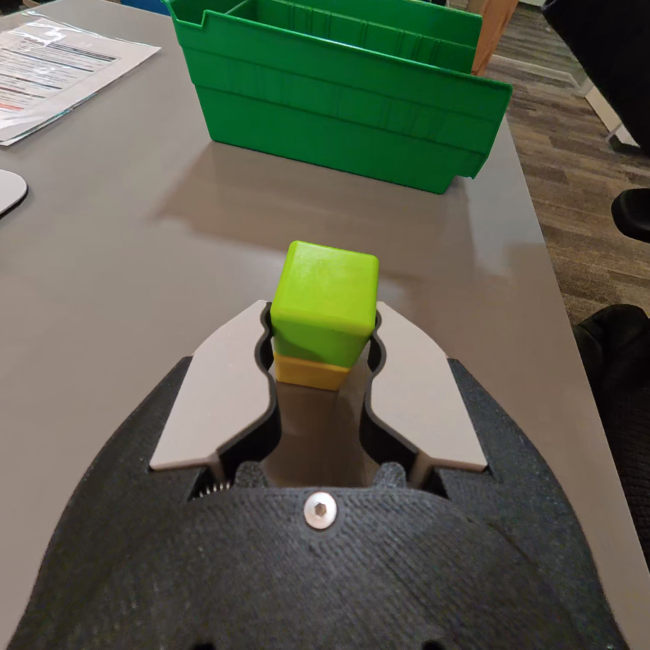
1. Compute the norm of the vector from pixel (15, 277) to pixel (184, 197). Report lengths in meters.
Somewhere around 0.135 meters.
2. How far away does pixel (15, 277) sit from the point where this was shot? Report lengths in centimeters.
That's 18.8 centimeters.
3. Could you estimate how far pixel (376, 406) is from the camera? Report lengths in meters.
Roughly 0.075 meters from the viewpoint.
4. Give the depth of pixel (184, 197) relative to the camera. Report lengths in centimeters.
It's 25.1 centimeters away.
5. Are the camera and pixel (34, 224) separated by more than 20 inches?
No.
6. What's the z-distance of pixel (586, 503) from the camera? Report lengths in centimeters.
16.1 centimeters or so.
